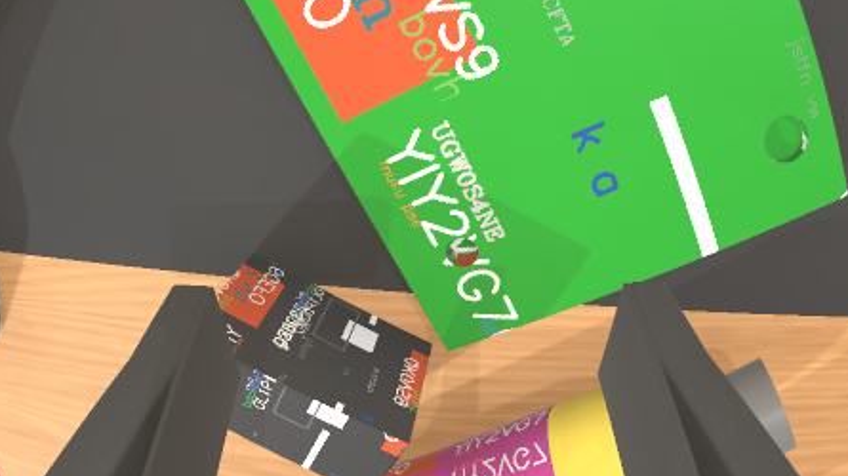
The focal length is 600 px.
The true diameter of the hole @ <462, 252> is 1cm.
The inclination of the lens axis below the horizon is 63°.
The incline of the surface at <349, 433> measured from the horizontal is 1°.
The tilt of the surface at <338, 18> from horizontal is 0°.
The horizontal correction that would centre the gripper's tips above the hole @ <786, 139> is 9cm.
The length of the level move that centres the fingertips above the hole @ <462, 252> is 2cm.
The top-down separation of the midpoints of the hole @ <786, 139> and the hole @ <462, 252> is 9cm.
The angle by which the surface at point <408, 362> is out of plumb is 0°.
